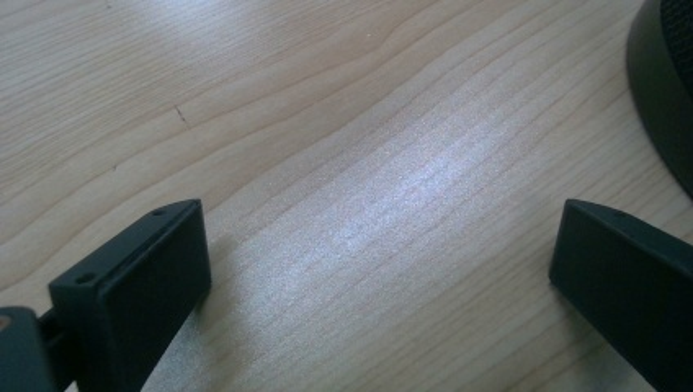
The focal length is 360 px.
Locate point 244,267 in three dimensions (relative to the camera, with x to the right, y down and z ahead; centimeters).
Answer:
(-3.3, 2.4, 11.7)

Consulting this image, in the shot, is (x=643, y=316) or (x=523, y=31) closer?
(x=643, y=316)

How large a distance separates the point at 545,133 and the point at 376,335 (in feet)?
0.318

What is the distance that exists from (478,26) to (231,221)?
0.424 feet

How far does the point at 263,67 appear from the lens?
147mm

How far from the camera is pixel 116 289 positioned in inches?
2.38

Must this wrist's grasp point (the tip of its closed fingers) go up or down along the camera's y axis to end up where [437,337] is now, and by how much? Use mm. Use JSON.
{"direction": "down", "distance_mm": 37}

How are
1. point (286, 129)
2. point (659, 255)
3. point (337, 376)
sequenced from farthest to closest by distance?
point (286, 129)
point (337, 376)
point (659, 255)

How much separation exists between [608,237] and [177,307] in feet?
0.311

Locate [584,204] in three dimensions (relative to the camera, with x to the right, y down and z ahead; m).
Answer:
(0.056, 0.002, 0.082)

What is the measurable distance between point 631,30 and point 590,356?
0.131 m

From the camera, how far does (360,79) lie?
144 millimetres

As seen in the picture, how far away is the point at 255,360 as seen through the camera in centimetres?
10.7

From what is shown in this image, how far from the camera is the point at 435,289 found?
0.371 feet

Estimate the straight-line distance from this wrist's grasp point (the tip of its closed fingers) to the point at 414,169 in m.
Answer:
0.027

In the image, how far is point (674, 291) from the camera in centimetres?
6.1

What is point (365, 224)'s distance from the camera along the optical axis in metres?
0.121

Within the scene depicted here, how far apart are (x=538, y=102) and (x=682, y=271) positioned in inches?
3.70

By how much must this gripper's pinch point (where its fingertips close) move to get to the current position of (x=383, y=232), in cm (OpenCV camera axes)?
(0.2, 0.6, 0.8)

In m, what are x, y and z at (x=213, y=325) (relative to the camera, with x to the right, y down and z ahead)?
(-0.041, 0.041, 0.111)

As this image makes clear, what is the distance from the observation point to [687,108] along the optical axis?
0.379ft

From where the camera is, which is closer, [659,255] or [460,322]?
[659,255]

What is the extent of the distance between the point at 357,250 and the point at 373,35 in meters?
0.093

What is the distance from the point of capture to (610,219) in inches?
2.98

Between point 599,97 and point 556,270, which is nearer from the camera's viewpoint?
point 556,270

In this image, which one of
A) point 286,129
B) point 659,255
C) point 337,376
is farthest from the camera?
point 286,129

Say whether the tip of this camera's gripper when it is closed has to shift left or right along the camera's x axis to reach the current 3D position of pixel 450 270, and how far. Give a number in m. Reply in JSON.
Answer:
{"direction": "right", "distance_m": 0.024}
